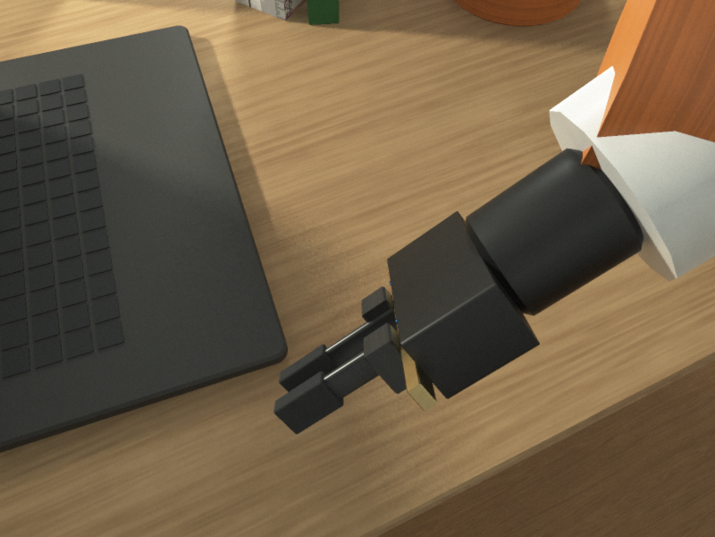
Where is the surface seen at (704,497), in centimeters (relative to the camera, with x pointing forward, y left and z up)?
(95.0, -57.3, -37.7)

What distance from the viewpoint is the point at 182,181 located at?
1.425 feet

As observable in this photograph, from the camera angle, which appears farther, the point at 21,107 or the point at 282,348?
the point at 21,107

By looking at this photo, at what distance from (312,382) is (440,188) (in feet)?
0.792

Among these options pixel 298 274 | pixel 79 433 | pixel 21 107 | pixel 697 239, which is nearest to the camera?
pixel 697 239

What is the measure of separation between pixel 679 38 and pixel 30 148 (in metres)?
0.448

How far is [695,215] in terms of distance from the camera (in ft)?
0.631

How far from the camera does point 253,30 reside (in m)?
0.544

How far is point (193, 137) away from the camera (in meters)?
0.457

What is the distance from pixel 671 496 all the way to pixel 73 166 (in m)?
1.004

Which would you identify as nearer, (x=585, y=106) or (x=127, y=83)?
(x=585, y=106)

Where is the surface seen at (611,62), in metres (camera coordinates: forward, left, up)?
(0.234, -0.103, 0.084)

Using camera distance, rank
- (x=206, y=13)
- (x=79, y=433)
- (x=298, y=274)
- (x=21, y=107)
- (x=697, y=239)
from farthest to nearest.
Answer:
(x=206, y=13)
(x=21, y=107)
(x=298, y=274)
(x=79, y=433)
(x=697, y=239)

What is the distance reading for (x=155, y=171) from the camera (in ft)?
1.440

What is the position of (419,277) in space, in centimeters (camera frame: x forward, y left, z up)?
(24.5, -2.6, -0.4)

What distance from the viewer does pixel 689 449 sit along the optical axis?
99.0 cm

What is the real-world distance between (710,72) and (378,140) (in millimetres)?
316

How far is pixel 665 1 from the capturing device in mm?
173

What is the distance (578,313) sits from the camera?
1.292 ft

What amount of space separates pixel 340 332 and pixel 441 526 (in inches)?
26.36

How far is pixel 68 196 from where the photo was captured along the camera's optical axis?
42.6 cm

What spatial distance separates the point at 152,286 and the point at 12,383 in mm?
100

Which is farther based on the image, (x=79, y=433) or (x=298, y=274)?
(x=298, y=274)
